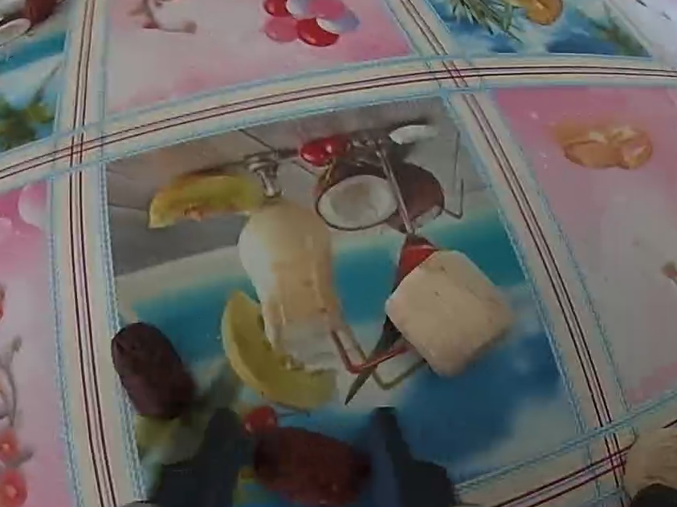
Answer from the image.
Query: Name the side of the pale cut chunk where the red date at (306, 464) is, right or left.
Result: left
Query: Would it be a mistake to describe the red date at (306, 464) as being to the right of the pale cut chunk in this photo?
Result: yes
Query: Would the dark date at (149, 371) be on the right or left hand side of a person facing the camera head-on?
Result: right
Query: Scanning upward from the bottom edge of the image, which of the red date at (306, 464) or the pale cut chunk do you hit first?
Result: the red date
